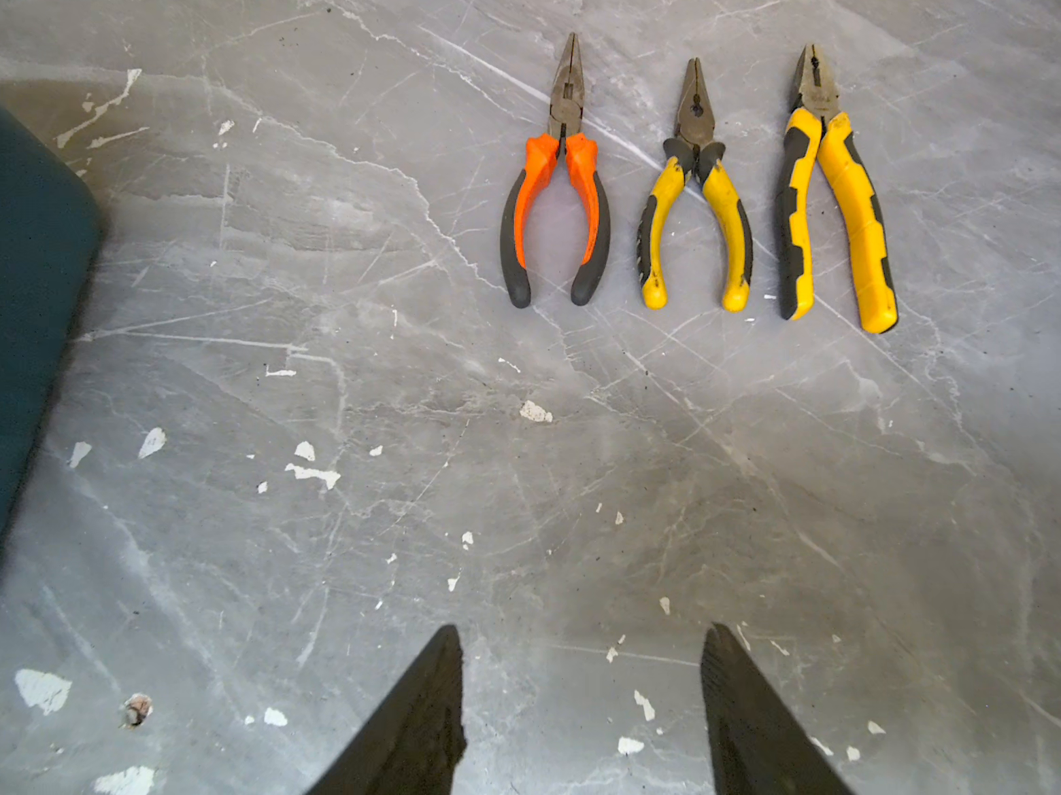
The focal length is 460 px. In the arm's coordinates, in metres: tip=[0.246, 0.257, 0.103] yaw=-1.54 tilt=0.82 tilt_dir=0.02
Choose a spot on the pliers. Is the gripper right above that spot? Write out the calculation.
Pliers: pixel (562, 136)
Spot straight below the gripper: (572, 612)
Offset right in the picture: about -0.008 m
Offset up in the picture: about 0.226 m
Picture right, in the arm's axes = (cos(yaw), sin(yaw)) = (cos(-1.54), sin(-1.54)) = (0.031, -1.000)
Picture up, in the arm's axes = (-sin(yaw), cos(yaw)) = (1.000, 0.031)
Move = offset right * picture right + offset up * picture up = -0.008 * (0.031, -1.000) + 0.226 * (1.000, 0.031) = (0.226, 0.015) m
Goal = tip + move = (0.246, 0.257) + (0.226, 0.015) = (0.472, 0.272) m
Distance to move = sqrt(0.226^2 + 0.015^2) = 0.226 m
Lined up (within 0.02 m)? 0.226 >= 0.02, so no
